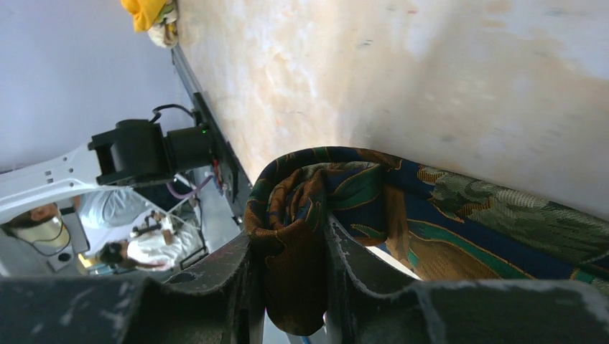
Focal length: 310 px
Operator: whether the surface at x=236, y=326 is farther from the viewer than the surface at x=420, y=180
Yes or no?
Robot: no
Operator: I'd like to know the distance between the surface at x=233, y=147 and the surface at x=420, y=180. Give it in centimetres. A rough figure will do.
Robot: 32 cm
Operator: What is the depth value of the surface at x=266, y=75 (centimetres)? A rough figure will do.
Robot: 26 cm
Operator: Can you tell how far the surface at x=233, y=147 is from the camera (centimetres)? A rough figure will do.
Robot: 41 cm
Operator: Please verify whether the lens is less than 10 cm from the surface at x=348, y=101. Yes or no?
Robot: no
Operator: Need the closer of the surface at x=286, y=200 and the surface at x=23, y=89 to the camera.
Robot: the surface at x=286, y=200
